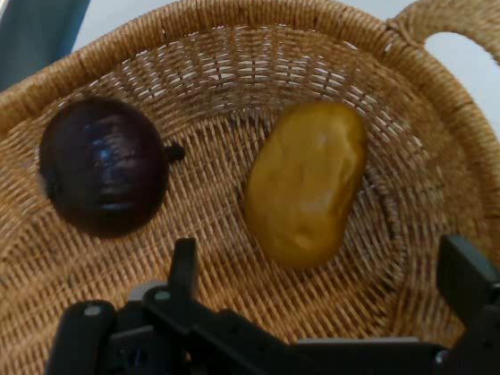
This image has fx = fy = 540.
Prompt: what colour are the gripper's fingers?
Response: the gripper's fingers are black.

Prompt: Tell me how far into the scene the yellow-brown potato at pixel [306, 183] sits, measured from the camera. (in cm) Reply in plain English.
Response: Roughly 27.9 cm.

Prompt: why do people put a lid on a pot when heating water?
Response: a lid keeps the heat in so the water boils faster.

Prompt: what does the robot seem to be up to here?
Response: picking items from a basket

Prompt: Give your best guess for how wide the dark purple onion at pixel [105, 165] is. (in cm) Reply in plain English.
Response: The dark purple onion at pixel [105, 165]: about 7.5 cm.

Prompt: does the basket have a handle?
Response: yes, it does

